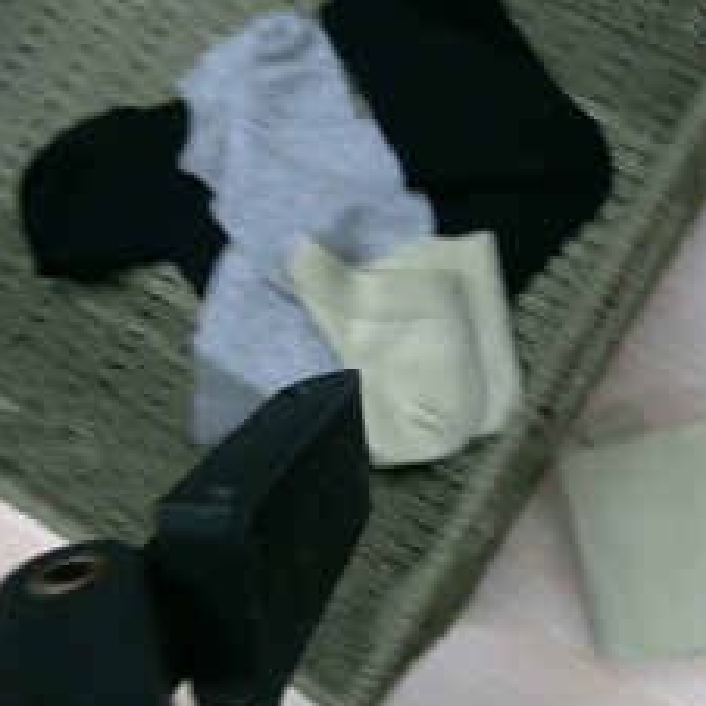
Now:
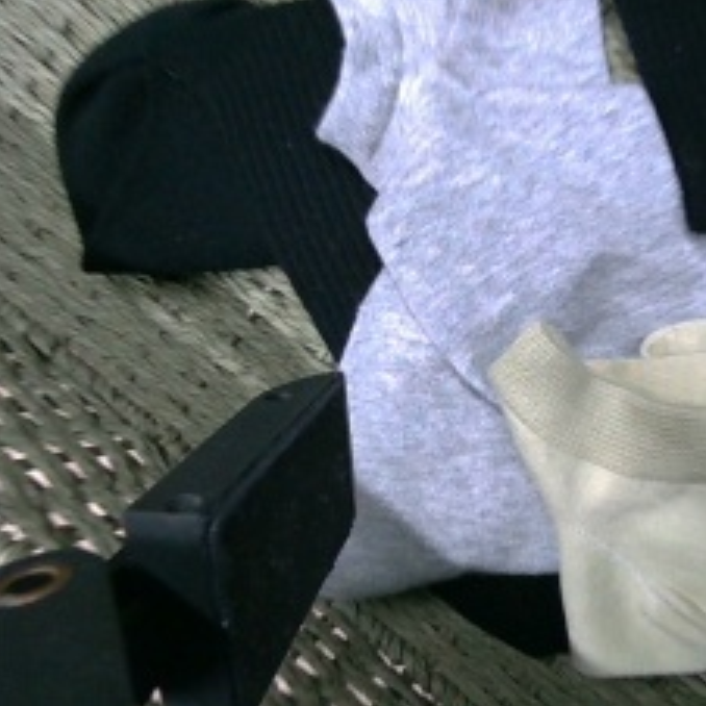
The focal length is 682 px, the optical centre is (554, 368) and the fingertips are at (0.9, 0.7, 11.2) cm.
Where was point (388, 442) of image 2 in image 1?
[236, 335]
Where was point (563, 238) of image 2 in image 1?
[330, 202]
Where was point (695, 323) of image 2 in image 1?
[416, 240]
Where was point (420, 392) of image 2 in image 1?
[251, 299]
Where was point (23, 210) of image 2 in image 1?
out of view
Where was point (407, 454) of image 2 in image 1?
[248, 341]
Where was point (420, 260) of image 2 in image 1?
[244, 222]
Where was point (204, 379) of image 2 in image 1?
[123, 343]
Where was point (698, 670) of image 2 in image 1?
[447, 451]
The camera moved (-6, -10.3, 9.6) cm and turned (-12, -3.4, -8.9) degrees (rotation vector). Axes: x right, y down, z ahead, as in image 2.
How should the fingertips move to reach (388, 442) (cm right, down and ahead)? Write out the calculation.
Same point in image 1: (236, 335)
Lens distortion: small
Without the rotation = (236, 335) rotated by (12, 3.4, 8.9) degrees = (293, 144)
Parallax in y = 144 − 442 = -298 px
Pixels from centre = 144 − 368 = -224 px
Depth = (focal length × move down − pixels from centre × move ahead) / parallax = (682 × (-10.3) − (-224) × 9.6) / (-298) = (-7024.6 − (-2150.4)) / (-298) = -4874.2 / (-298) = 16.4 cm
Right of the camera = (x − centre x) × depth / focal length = (388 − 554) × 16.4 / 682 = -4.0 cm
Down from the camera = (y − centre y) × depth / focal length = (442 − 368) × 16.4 / 682 = 1.8 cm
Offset = (right, down, depth) − fingertips = (-4.0, 1.8, 16.4) − (0.9, 0.7, 11.2) = (-4.9, 1.1, 5.2) cm
Between the fingers? no
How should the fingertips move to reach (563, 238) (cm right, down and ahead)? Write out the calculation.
Same point in image 1: (330, 202)
Lens distortion: small
Without the rotation = (330, 202) rotated by (12, 3.4, 8.9) degrees = (399, 12)
Parallax in y = 12 − 238 = -226 px
Pixels from centre = 12 − 368 = -356 px
Depth = (focal length × move down − pixels from centre × move ahead) / parallax = (682 × (-10.3) − (-356) × 9.6) / (-226) = (-7024.6 − (-3417.6)) / (-226) = -3607 / (-226) = 16.0 cm
Right of the camera = (x − centre x) × depth / focal length = (563 − 554) × 16.0 / 682 = 0.2 cm
Down from the camera = (y − centre y) × depth / focal length = (238 − 368) × 16.0 / 682 = -3.0 cm
Offset = (right, down, depth) − fingertips = (0.2, -3.0, 16.0) − (0.9, 0.7, 11.2) = (-0.7, -3.7, 4.8) cm
Between the fingers? no
